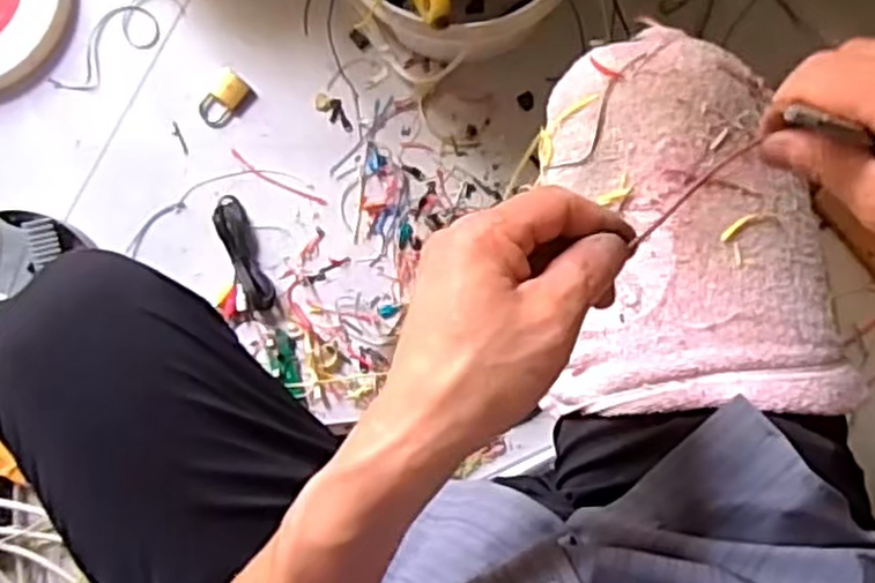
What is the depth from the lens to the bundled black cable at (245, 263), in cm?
83.9
